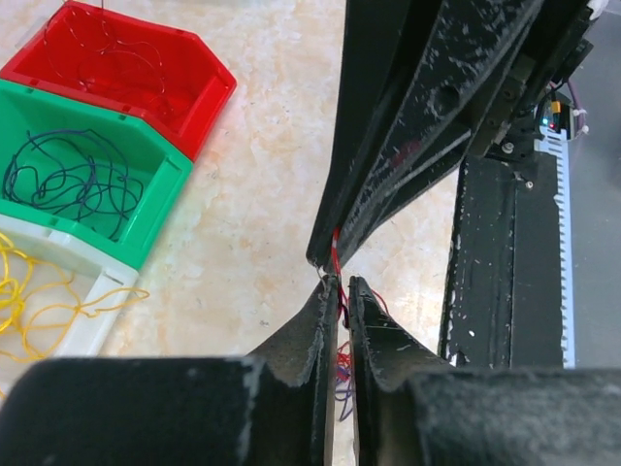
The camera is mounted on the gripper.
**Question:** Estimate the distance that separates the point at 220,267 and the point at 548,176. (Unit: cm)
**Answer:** 39.2

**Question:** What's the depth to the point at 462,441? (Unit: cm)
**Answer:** 2.9

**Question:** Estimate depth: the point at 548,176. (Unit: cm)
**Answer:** 48.0

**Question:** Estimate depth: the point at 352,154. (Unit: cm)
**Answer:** 13.9

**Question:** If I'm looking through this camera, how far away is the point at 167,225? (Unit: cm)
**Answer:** 43.3

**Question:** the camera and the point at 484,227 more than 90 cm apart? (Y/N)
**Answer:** N

